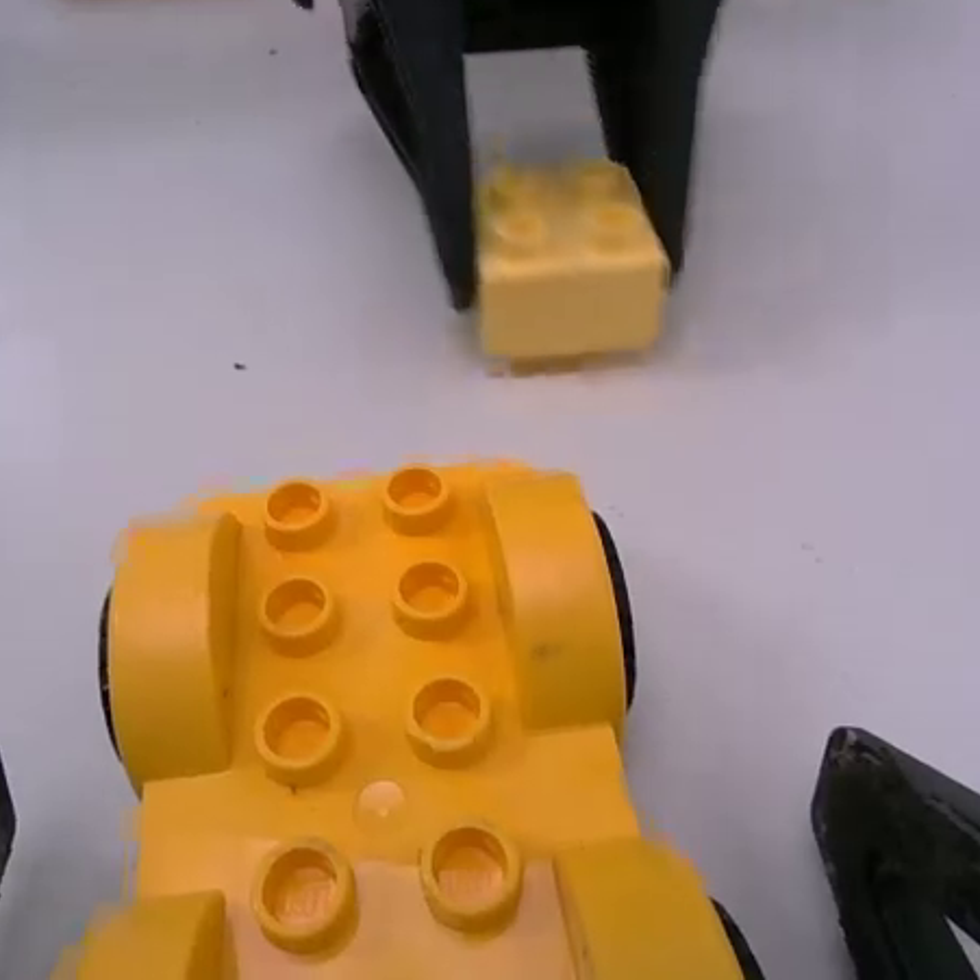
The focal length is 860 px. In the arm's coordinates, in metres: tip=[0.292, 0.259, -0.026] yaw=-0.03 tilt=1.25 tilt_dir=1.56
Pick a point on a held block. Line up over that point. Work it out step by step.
Held block: at (572, 274)
Going straight down, the gripper lands at: (415, 781)
Gap right in the image ≈ 0.029 m
Gap up in the image ≈ 0.087 m
Image right, in the arm's axes = (cos(yaw), sin(yaw)) = (cos(-0.03), sin(-0.03)) = (1.000, -0.030)
Image up, in the arm's axes = (-sin(yaw), cos(yaw)) = (0.030, 1.000)
Move = gap right × image right + gap up × image up = 0.029 × (1.000, -0.030) + 0.087 × (0.030, 1.000) = (0.032, 0.086) m
New position = tip + move = (0.292, 0.259) + (0.032, 0.086) = (0.324, 0.345) m
Length of the move = √(0.032² + 0.086²) = 0.092 m
Lined up before moving (within 0.02 m)? 0.092 ≥ 0.02, so no
